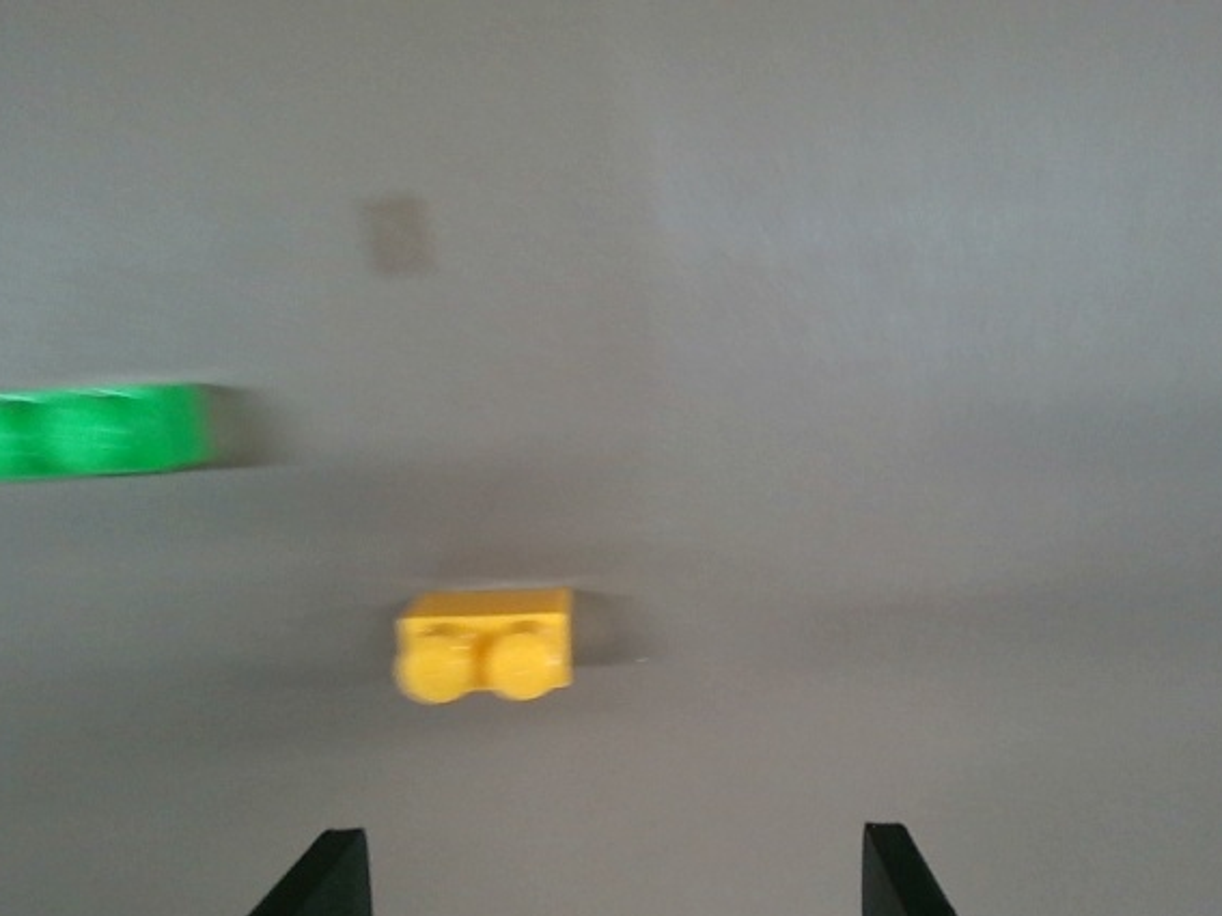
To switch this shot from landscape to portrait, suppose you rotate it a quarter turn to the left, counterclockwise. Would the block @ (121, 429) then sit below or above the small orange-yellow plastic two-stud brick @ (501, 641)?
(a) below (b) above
a
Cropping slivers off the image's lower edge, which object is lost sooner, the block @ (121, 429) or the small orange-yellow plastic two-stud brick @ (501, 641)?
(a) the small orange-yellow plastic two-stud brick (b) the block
a
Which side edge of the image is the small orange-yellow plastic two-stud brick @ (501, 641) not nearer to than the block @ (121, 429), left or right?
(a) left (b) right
a
